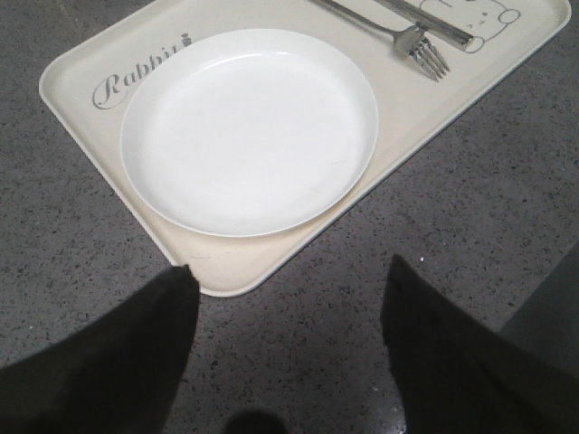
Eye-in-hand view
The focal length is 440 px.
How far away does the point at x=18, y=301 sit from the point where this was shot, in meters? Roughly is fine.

It's about 0.29 m away.

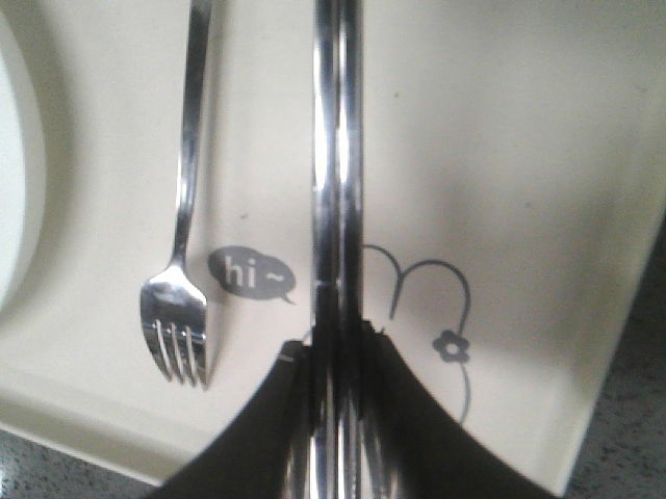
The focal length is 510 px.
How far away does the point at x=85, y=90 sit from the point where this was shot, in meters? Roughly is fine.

It's about 0.18 m away.

